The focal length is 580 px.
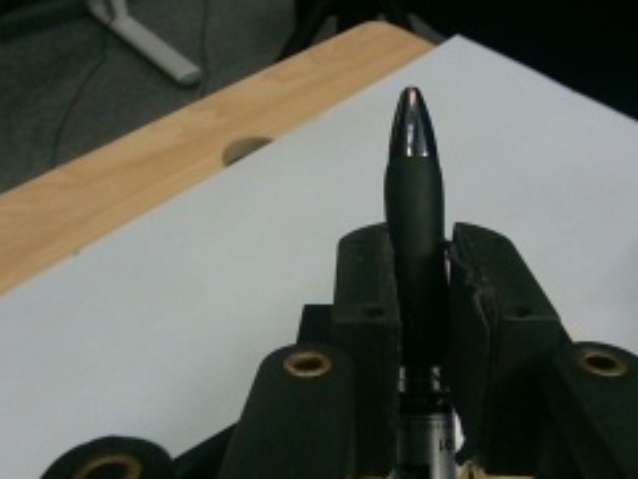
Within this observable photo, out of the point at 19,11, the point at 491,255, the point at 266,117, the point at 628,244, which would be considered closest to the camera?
the point at 491,255

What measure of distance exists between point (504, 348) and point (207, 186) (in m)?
0.34

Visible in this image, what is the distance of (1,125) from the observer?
1.43 meters

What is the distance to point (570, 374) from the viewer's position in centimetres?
6.2

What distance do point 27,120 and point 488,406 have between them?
5.214 ft

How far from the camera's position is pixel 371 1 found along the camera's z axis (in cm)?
150.5

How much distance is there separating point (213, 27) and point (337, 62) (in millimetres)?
1384

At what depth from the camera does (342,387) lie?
2.49 inches

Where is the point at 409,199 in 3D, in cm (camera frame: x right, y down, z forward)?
(1.5, -0.6, 9.4)

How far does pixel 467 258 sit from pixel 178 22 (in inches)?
74.53

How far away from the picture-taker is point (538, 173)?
1.375 feet

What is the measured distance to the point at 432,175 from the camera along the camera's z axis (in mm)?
96

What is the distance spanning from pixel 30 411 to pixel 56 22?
1.76m

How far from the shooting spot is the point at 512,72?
1.682 ft

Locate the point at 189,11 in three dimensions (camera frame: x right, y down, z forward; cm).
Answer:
(-40.1, -71.2, 185.5)

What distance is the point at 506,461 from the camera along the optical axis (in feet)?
0.24

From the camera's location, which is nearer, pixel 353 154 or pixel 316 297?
pixel 316 297

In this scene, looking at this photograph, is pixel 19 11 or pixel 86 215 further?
pixel 19 11

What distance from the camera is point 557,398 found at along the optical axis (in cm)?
6.3

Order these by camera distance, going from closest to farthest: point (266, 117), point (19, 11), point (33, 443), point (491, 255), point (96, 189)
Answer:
point (491, 255) < point (33, 443) < point (96, 189) < point (266, 117) < point (19, 11)

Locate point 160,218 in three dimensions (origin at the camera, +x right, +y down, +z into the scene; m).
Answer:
(-0.098, -0.013, 0.369)

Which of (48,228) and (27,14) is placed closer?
(48,228)

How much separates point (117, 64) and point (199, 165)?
4.417 ft
